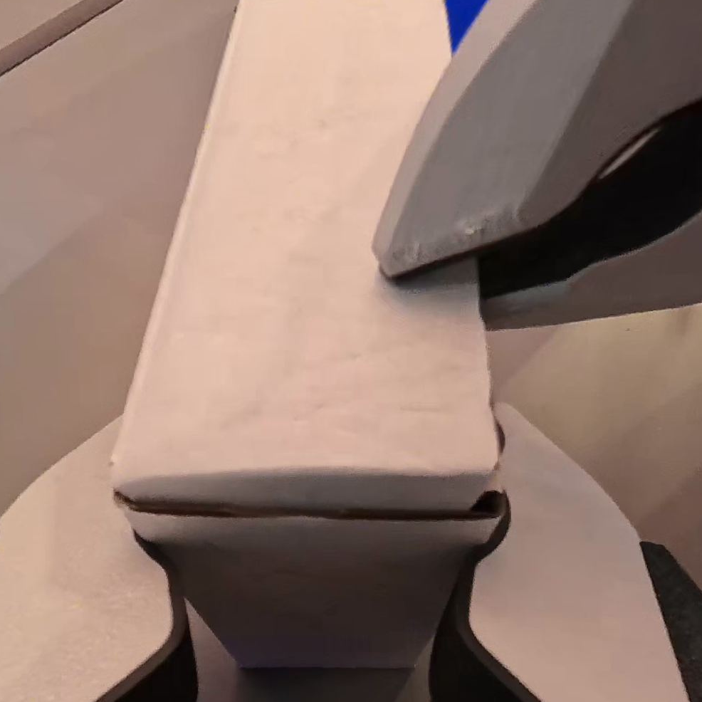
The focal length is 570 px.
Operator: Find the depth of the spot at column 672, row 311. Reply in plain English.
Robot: The camera depth at the spot at column 672, row 311 is 244mm.
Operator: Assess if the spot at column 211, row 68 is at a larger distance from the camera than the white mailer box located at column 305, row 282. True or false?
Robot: true
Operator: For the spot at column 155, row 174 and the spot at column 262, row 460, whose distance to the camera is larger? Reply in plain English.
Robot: Between the spot at column 155, row 174 and the spot at column 262, row 460, the greater distance from the camera belongs to the spot at column 155, row 174.
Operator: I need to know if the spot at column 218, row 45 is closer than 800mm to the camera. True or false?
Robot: true
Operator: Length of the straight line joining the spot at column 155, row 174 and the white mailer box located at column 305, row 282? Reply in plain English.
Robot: Taking depth into account, the spot at column 155, row 174 and the white mailer box located at column 305, row 282 are 241mm apart.
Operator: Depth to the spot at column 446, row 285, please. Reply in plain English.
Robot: In camera coordinates, the spot at column 446, row 285 has a depth of 89mm.
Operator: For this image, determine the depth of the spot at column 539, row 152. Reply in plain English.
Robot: Along the camera's viewing axis, the spot at column 539, row 152 is 71mm out.
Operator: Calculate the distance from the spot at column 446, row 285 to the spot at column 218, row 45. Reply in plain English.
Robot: distance from the spot at column 446, row 285 to the spot at column 218, row 45 is roughly 355mm
